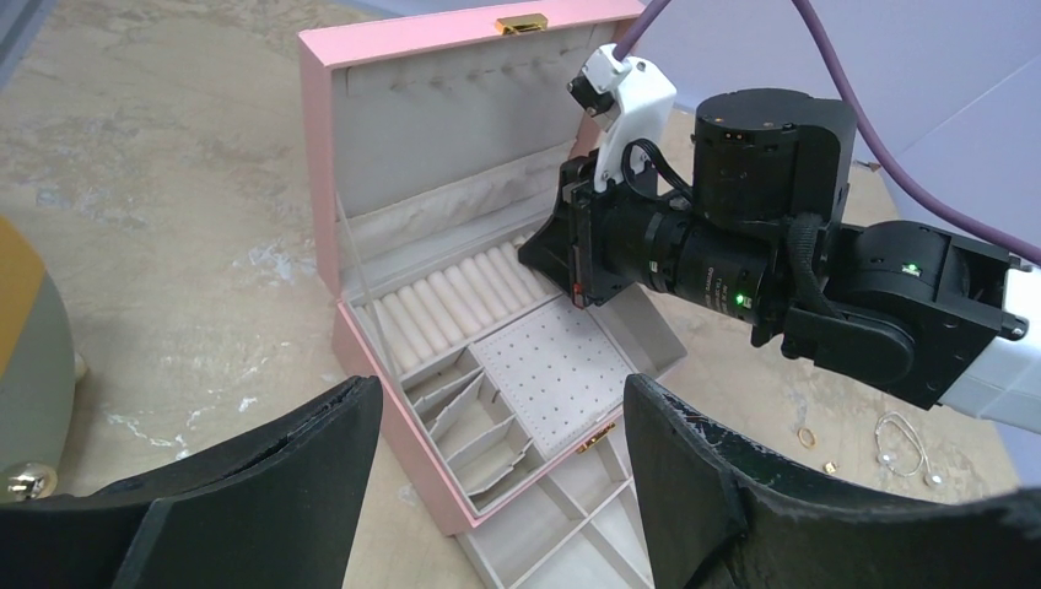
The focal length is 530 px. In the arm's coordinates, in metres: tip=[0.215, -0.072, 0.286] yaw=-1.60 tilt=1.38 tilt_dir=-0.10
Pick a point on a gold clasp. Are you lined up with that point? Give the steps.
Gold clasp: pixel (598, 436)
Going straight down, the gripper lands at: (377, 520)
Offset right in the picture ≈ 0.139 m
Offset up in the picture ≈ 0.054 m
Picture right, in the arm's axes = (cos(yaw), sin(yaw)) = (cos(-1.60), sin(-1.60)) = (-0.029, -1.000)
Picture up, in the arm's axes = (-sin(yaw), cos(yaw)) = (1.000, -0.029)
Move = offset right × picture right + offset up × picture up = 0.139 × (-0.029, -1.000) + 0.054 × (1.000, -0.029) = (0.050, -0.141) m
Target = tip + move = (0.215, -0.072) + (0.050, -0.141) = (0.265, -0.213) m
Distance to move = √(0.050² + (-0.141)²) = 0.150 m
Lined up (within 0.02 m)? 0.150 ≥ 0.02, so no
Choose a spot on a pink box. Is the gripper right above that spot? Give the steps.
Pink box: pixel (446, 123)
Going straight down, the gripper lands at: (377, 520)
Offset right in the picture ≈ -0.010 m (measured in the arm's xy plane; from this camera angle, the point appears right of the landing spot)
Offset up in the picture ≈ 0.202 m
Picture right, in the arm's axes = (cos(yaw), sin(yaw)) = (cos(-1.60), sin(-1.60)) = (-0.029, -1.000)
Picture up, in the arm's axes = (-sin(yaw), cos(yaw)) = (1.000, -0.029)
Move = offset right × picture right + offset up × picture up = -0.010 × (-0.029, -1.000) + 0.202 × (1.000, -0.029) = (0.202, 0.004) m
Target = tip + move = (0.215, -0.072) + (0.202, 0.004) = (0.417, -0.068) m
Distance to move = √(0.202² + 0.004²) = 0.202 m
Lined up (within 0.02 m)? 0.202 ≥ 0.02, so no
